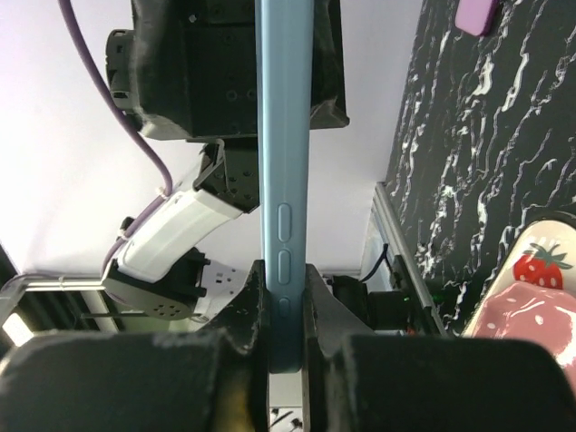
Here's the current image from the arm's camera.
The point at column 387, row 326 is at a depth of 55.3cm.
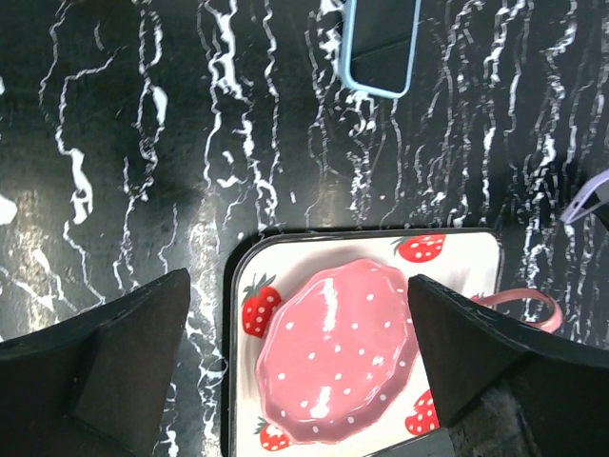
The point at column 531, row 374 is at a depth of 6.9cm.
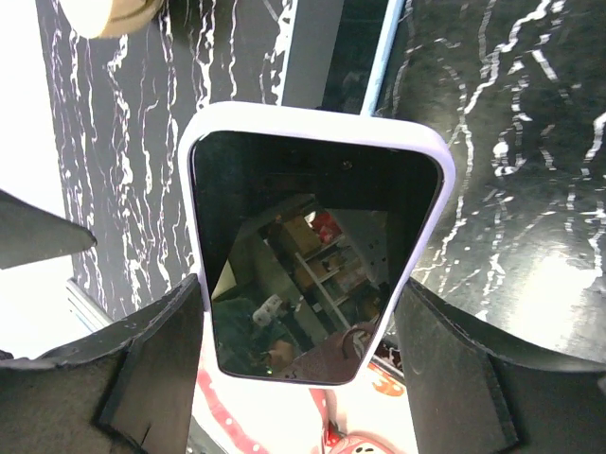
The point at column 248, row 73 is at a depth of 30.8cm.
